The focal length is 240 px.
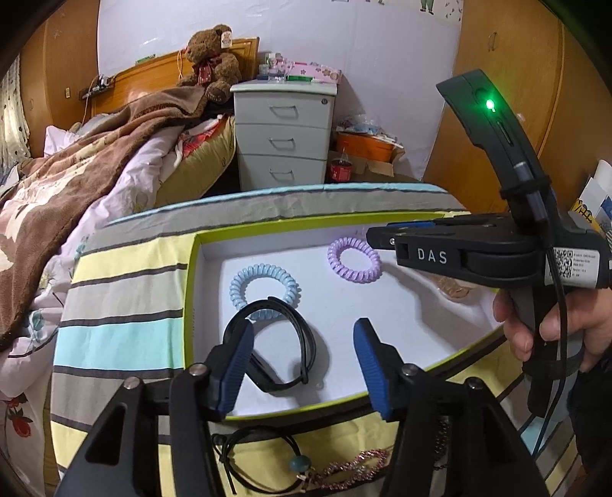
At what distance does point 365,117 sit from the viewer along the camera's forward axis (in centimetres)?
107.1

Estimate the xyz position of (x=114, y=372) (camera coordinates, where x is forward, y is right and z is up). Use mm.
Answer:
(129, -152, -89)

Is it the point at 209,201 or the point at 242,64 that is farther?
the point at 242,64

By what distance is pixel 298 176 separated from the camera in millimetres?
968

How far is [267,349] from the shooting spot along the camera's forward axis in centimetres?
16.1

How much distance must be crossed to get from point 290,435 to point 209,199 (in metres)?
0.274

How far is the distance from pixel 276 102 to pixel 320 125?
19.2 cm

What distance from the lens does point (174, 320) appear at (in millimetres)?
169

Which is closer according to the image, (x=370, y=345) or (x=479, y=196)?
(x=370, y=345)

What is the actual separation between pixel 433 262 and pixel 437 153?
134.1cm

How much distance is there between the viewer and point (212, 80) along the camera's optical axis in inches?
29.19

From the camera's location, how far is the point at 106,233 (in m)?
0.233

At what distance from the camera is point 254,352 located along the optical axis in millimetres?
158

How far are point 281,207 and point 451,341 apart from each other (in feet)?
0.765

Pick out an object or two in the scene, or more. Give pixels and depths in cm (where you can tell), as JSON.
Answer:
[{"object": "green-rimmed box", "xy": [191, 306], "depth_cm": 15.4}, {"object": "black band", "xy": [281, 344]}, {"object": "chain", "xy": [355, 468]}, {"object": "bench", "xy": [122, 298], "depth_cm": 17.5}]

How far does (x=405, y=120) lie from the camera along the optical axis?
3.481 feet

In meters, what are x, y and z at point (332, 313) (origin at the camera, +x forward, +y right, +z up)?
(0.185, 0.024, -0.040)

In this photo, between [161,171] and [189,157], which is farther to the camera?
[189,157]
